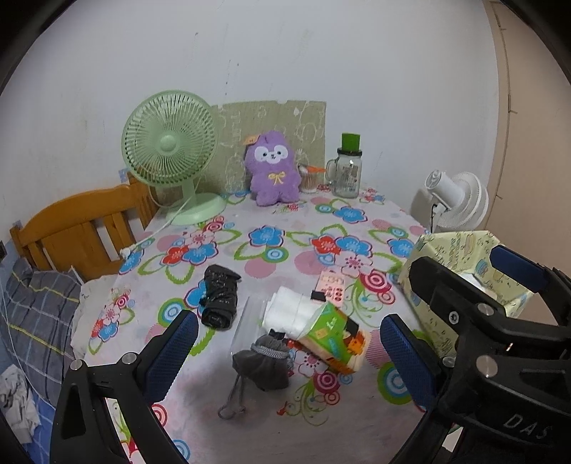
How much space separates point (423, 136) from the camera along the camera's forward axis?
66.9cm

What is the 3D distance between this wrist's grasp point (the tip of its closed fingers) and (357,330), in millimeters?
133

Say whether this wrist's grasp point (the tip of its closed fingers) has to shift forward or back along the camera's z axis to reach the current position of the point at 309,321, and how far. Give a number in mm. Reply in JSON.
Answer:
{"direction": "forward", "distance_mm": 105}

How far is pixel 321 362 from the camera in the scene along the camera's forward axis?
0.23 metres

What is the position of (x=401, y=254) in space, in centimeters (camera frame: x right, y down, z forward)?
(22.0, 0.9, 38.6)

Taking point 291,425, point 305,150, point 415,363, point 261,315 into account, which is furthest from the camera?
point 305,150

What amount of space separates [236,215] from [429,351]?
0.51 meters

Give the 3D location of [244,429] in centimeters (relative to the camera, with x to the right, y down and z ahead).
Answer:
(-4.2, 17.8, 16.0)

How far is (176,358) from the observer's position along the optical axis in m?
0.08

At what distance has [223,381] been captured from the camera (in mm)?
206

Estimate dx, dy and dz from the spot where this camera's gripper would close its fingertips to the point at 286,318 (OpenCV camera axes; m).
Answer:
(-0.002, 0.044, 0.113)

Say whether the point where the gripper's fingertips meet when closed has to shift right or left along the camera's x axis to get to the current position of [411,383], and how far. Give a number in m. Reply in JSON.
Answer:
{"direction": "right", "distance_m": 0.052}

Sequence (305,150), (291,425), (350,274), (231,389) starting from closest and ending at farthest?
1. (291,425)
2. (231,389)
3. (350,274)
4. (305,150)

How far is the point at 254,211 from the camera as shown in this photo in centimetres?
54.5

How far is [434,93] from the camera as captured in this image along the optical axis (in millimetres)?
560

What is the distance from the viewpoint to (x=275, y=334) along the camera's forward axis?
220 mm

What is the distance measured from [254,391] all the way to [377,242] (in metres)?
0.35

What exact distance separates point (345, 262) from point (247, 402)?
0.885 feet

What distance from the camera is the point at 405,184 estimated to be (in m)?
0.78

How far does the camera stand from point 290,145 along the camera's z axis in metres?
0.62

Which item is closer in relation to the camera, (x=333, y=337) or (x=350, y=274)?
(x=333, y=337)

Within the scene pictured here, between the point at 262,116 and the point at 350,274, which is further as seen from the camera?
the point at 262,116

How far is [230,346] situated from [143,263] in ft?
0.89

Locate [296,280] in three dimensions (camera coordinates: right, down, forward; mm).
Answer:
(13, 48, 339)

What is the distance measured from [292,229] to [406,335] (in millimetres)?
394

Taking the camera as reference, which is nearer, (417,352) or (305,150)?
(417,352)

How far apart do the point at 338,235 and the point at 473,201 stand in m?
0.60
